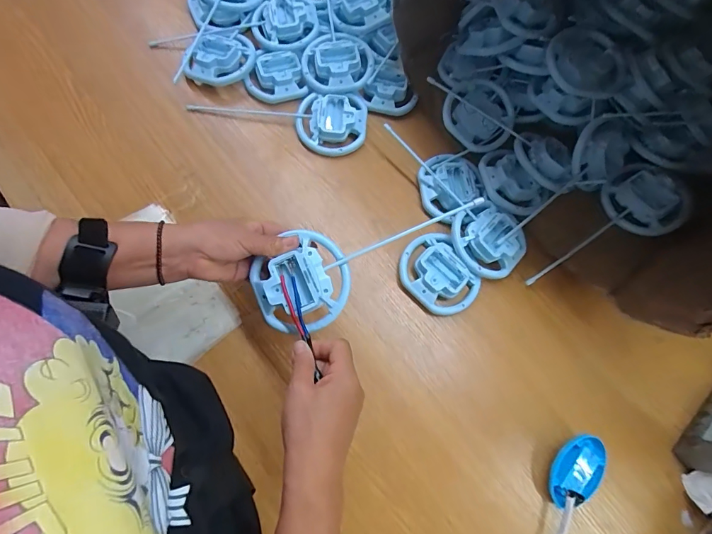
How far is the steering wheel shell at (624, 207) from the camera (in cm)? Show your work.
Edges: (527, 279), (688, 217)
Actual size ≈ 22.8 cm
Size in the image = sqrt((688 - 527)^2 + (279 - 217)^2) = 173 px
Focal length ≈ 400 px
Depth = focal length * actual size / size in the image = 400 * 22.8 / 173 = 52.7 cm
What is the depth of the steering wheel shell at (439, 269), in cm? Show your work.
Edges: (411, 241), (461, 312)
Actual size ≈ 10.9 cm
Size in the image = sqrt((461 - 411)^2 + (312 - 241)^2) = 87 px
Depth = focal length * actual size / size in the image = 400 * 10.9 / 87 = 50.1 cm
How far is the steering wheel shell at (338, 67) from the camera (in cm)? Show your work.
Edges: (301, 62), (375, 62)
Actual size ≈ 11.1 cm
Size in the image = 375 - 301 = 74 px
Depth = focal length * actual size / size in the image = 400 * 11.1 / 74 = 60.0 cm
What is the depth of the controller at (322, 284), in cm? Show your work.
Edges: (266, 322), (445, 215)
Actual size ≈ 21.4 cm
Size in the image = sqrt((445 - 266)^2 + (322 - 215)^2) = 209 px
Depth = focal length * actual size / size in the image = 400 * 21.4 / 209 = 41.0 cm
